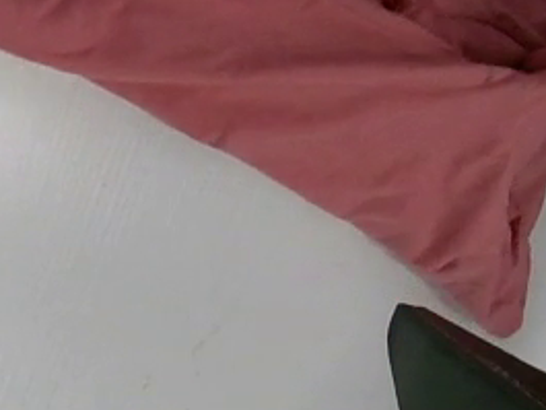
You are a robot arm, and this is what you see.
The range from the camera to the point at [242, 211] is 42 cm.
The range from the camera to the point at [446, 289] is 55 cm.
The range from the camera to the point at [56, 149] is 33 cm.
